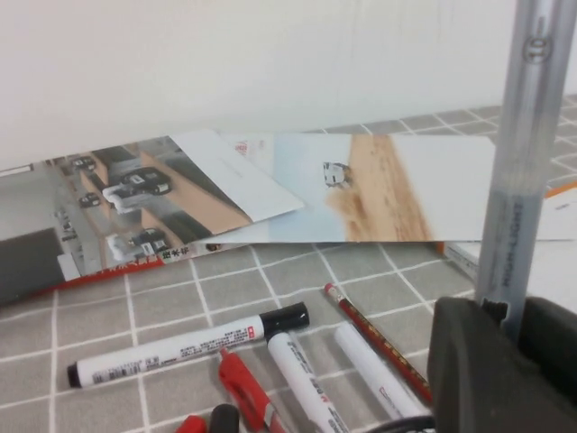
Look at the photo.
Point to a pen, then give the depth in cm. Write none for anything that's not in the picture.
<525, 180>, 9.7 centimetres
